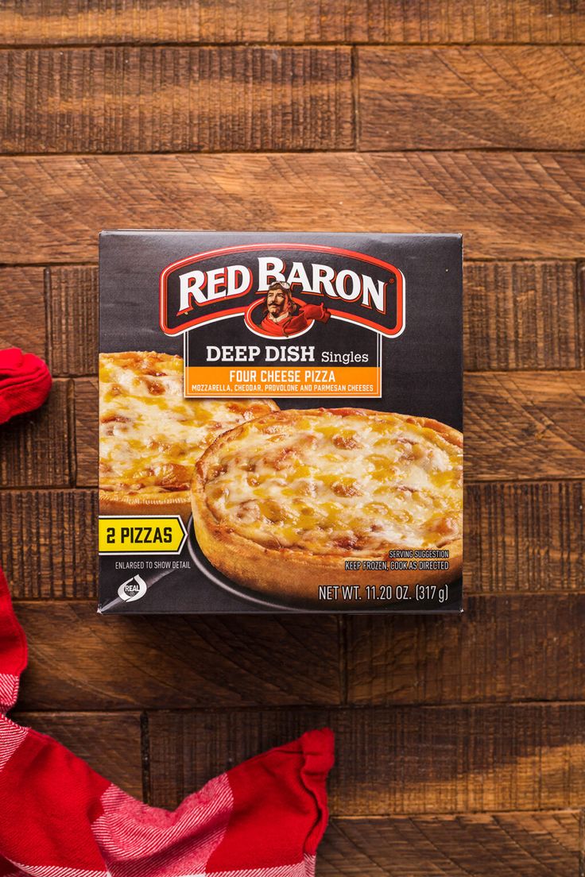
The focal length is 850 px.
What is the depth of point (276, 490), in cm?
33.9
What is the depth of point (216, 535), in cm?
33.6
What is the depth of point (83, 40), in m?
0.388
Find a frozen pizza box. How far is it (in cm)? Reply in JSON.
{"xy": [280, 422], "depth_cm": 34.1}
